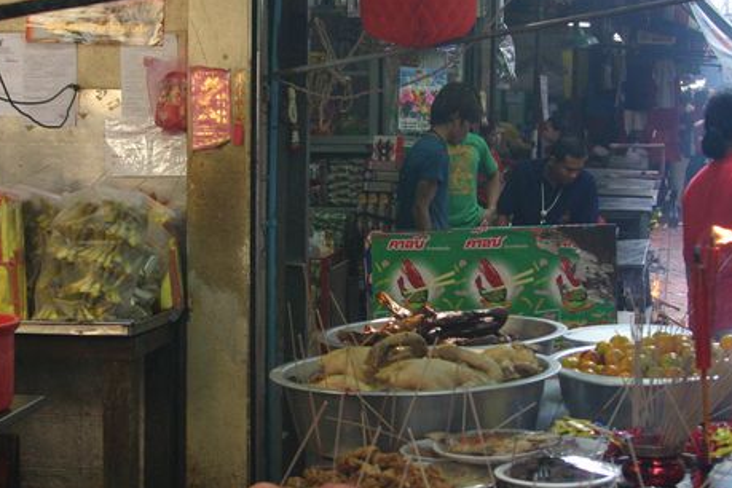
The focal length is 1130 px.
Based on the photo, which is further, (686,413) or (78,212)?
(78,212)

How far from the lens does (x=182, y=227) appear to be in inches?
253

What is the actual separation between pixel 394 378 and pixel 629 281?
6.84 m

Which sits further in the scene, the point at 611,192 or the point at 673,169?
the point at 673,169

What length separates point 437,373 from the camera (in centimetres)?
440

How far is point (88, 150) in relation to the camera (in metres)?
6.53

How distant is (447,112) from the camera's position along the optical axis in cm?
831

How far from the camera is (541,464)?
3682 mm

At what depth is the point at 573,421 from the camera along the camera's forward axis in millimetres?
4567

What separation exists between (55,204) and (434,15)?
2.38 metres

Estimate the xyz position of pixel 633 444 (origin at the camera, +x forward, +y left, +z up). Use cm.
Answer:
(377, -89, -67)

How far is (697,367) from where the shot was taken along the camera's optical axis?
3956 mm

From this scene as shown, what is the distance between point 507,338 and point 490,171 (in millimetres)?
4103

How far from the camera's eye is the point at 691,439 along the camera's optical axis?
3869 mm

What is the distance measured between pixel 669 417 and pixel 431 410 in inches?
34.0

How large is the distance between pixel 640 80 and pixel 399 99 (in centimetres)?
1026

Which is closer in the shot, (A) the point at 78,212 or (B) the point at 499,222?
(A) the point at 78,212

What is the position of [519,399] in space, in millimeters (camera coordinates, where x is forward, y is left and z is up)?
(4455, -602, -612)

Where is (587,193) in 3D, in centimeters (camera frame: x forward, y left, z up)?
(932, -181, 41)

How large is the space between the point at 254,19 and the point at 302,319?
2.01m

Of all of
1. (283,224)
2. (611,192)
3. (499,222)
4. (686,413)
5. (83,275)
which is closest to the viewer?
(686,413)

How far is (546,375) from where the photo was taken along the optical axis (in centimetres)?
460

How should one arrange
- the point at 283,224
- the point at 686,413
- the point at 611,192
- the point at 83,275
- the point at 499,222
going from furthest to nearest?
the point at 611,192, the point at 499,222, the point at 283,224, the point at 83,275, the point at 686,413
